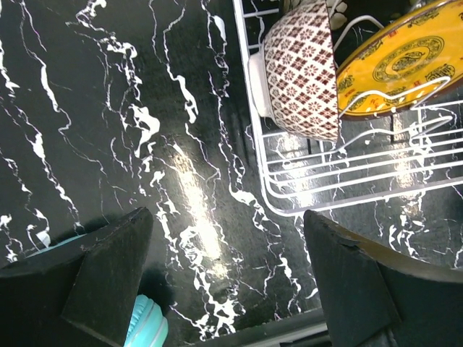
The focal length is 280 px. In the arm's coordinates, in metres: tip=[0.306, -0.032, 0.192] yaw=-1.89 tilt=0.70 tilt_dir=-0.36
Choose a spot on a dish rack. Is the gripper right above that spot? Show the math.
Dish rack: at (406, 153)
Going straight down, the gripper lands at: (224, 166)
Offset right in the picture ≈ 0.216 m
Offset up in the picture ≈ 0.019 m
Picture right, in the arm's axes = (cos(yaw), sin(yaw)) = (cos(-1.89), sin(-1.89)) = (-0.314, -0.949)
Picture up, in the arm's axes = (-sin(yaw), cos(yaw)) = (0.949, -0.314)
Move = offset right · picture right + offset up · picture up = 0.216 · (-0.314, -0.949) + 0.019 · (0.949, -0.314) = (-0.050, -0.211) m
Goal = tip + move = (0.306, -0.032) + (-0.050, -0.211) = (0.256, -0.243) m
Length of the move = √((-0.050)² + (-0.211)²) = 0.217 m
Lined up (within 0.02 m)? 0.217 ≥ 0.02, so no
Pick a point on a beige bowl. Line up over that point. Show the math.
Beige bowl: at (291, 70)
Going straight down, the gripper lands at: (224, 166)
Offset right in the picture ≈ 0.044 m
Offset up in the picture ≈ 0.084 m
Picture right, in the arm's axes = (cos(yaw), sin(yaw)) = (cos(-1.89), sin(-1.89)) = (-0.314, -0.949)
Picture up, in the arm's axes = (-sin(yaw), cos(yaw)) = (0.949, -0.314)
Move = offset right · picture right + offset up · picture up = 0.044 · (-0.314, -0.949) + 0.084 · (0.949, -0.314) = (0.066, -0.068) m
Goal = tip + move = (0.306, -0.032) + (0.066, -0.068) = (0.372, -0.100) m
Length of the move = √(0.066² + (-0.068)²) = 0.095 m
Lined up already (within 0.02 m)? 0.095 ≥ 0.02, so no
